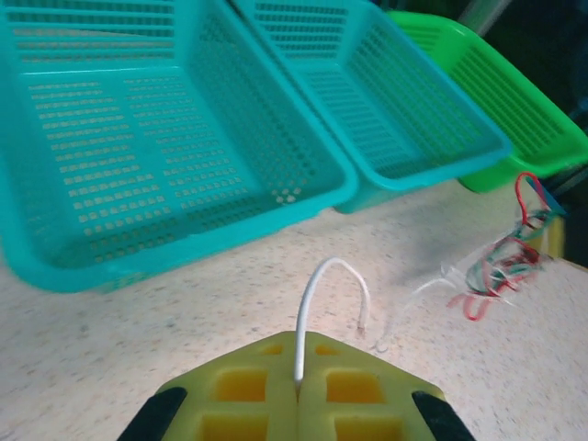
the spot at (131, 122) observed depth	0.40 m
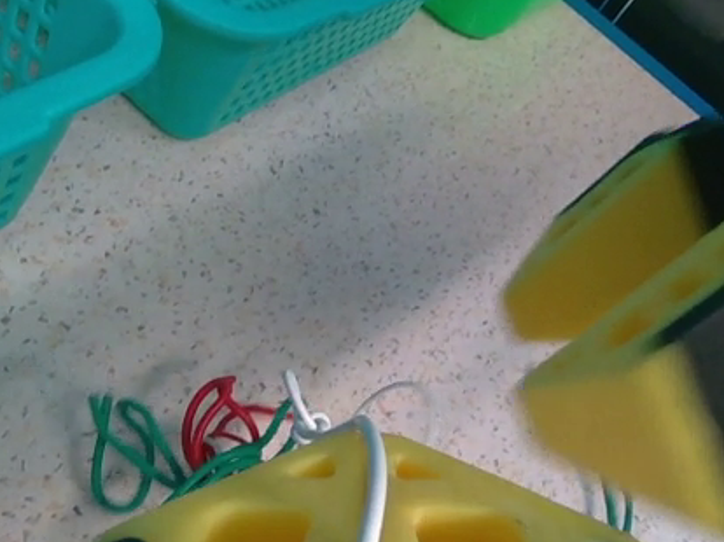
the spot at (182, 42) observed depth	0.26 m
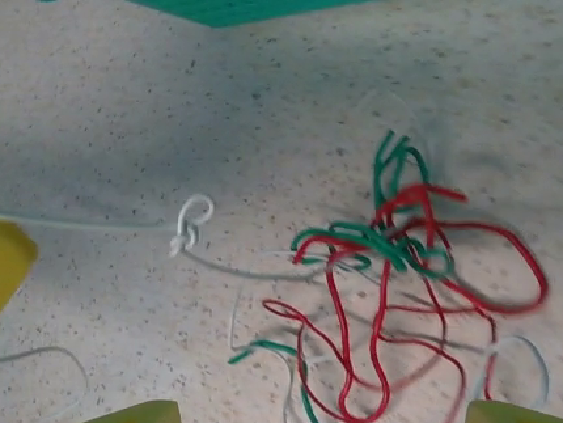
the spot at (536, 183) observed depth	0.21 m
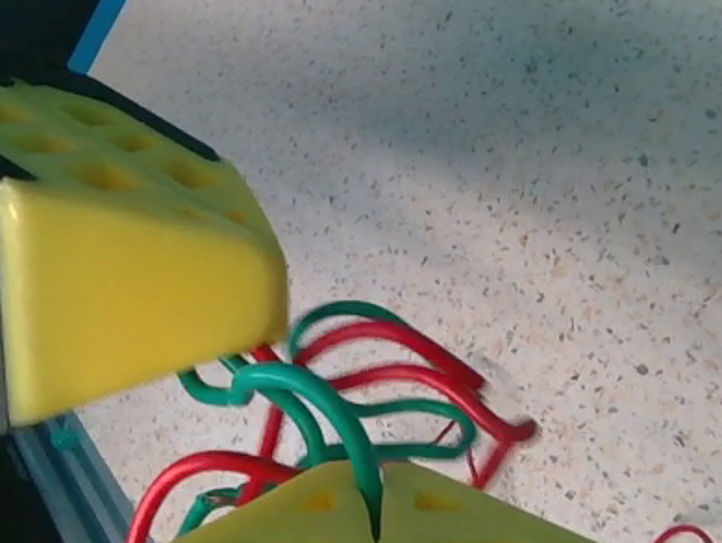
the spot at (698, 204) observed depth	0.24 m
